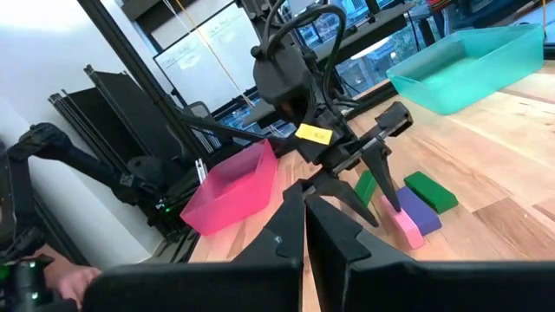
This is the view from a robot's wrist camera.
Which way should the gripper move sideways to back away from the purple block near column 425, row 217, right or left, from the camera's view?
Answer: left
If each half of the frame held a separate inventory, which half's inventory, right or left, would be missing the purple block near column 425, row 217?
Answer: left
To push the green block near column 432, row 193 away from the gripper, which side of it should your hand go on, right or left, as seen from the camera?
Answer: left
